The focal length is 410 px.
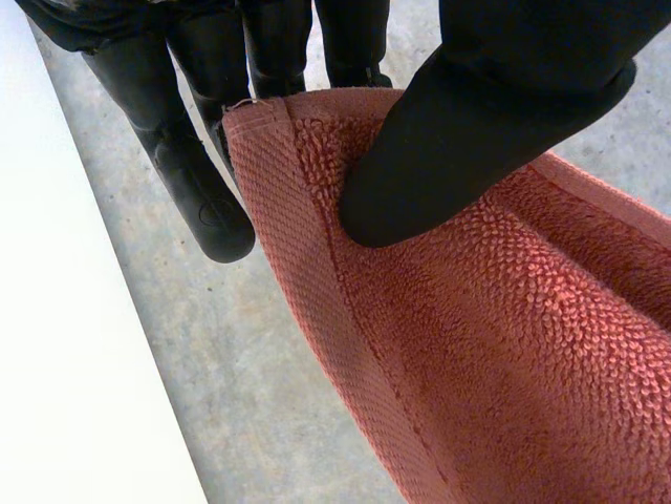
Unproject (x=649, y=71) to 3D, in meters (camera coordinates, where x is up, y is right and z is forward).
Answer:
(0.302, 0.515, 0.672)

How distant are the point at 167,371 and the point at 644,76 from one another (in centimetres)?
91.1

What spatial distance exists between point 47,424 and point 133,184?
1.381ft

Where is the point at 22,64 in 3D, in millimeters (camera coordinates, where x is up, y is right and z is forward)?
(308, -507, 660)

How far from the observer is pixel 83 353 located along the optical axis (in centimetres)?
49.9

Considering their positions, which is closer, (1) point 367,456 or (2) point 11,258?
(2) point 11,258

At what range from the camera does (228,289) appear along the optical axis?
664 millimetres

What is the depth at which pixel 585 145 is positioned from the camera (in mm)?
660

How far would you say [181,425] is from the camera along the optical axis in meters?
0.634

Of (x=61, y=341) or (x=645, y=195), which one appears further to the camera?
(x=645, y=195)

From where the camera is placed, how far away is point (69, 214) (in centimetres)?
59.7

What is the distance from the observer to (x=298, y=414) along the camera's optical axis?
2.051 ft

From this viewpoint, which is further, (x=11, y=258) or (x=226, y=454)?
(x=226, y=454)

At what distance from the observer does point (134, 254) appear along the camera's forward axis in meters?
0.684

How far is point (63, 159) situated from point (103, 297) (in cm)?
24.4

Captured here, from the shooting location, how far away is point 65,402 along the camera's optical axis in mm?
440

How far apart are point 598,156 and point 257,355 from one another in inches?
24.74
